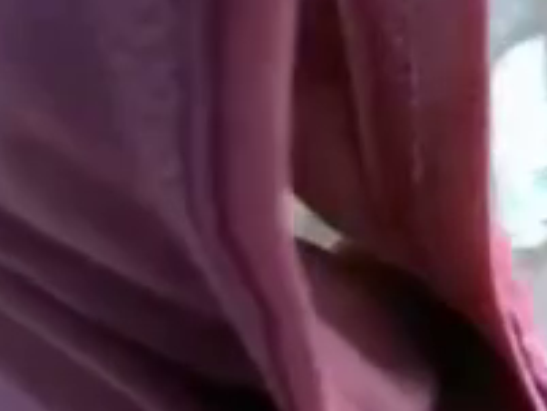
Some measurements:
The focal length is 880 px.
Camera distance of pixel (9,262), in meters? 0.090
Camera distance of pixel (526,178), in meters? 0.308
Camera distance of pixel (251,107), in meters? 0.076
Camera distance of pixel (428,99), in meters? 0.088
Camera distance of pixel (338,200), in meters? 0.094
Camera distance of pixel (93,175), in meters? 0.083
